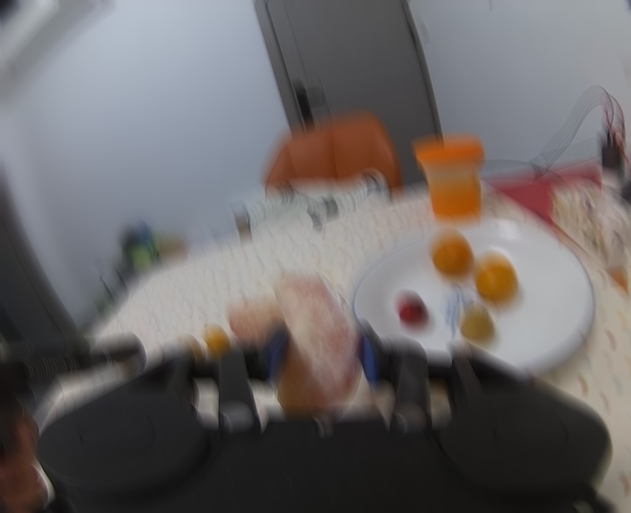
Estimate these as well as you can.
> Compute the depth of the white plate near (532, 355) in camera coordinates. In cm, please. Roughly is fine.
Estimated at 15 cm.
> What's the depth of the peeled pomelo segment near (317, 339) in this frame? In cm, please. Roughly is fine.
13 cm, roughly.
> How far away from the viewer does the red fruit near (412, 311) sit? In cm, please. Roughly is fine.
Roughly 22 cm.
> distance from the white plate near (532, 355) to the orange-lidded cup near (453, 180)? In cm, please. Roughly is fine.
About 27 cm.
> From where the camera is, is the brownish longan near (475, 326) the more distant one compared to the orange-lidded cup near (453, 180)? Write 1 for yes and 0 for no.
0
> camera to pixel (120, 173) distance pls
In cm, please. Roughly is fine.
The camera is 158 cm from pixel (120, 173).
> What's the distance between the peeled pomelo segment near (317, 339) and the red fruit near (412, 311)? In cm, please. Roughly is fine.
That's roughly 12 cm.
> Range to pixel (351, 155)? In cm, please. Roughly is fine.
Maybe 91 cm.
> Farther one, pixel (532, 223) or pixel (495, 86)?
Pixel (495, 86) is the more distant one.
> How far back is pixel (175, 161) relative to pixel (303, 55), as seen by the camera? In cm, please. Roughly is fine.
About 23 cm further away.
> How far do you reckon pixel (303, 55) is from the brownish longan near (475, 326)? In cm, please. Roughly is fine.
Roughly 168 cm.
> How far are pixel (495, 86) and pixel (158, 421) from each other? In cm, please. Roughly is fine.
roughly 131 cm
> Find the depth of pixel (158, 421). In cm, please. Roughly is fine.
Pixel (158, 421) sits about 5 cm away.
